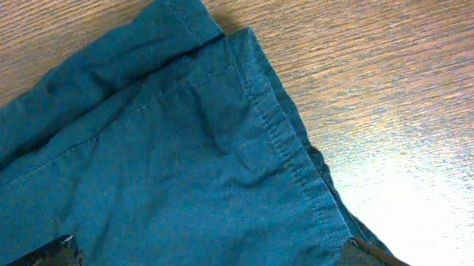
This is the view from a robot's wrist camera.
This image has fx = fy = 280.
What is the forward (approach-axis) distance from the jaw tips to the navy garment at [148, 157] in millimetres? Looking down the gripper's axis, the fingertips are behind the navy garment at [148, 157] by 83 mm.
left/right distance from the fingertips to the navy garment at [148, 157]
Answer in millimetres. The horizontal offset in the image from the tool tip to the navy garment at [148, 157] is 37 mm left.
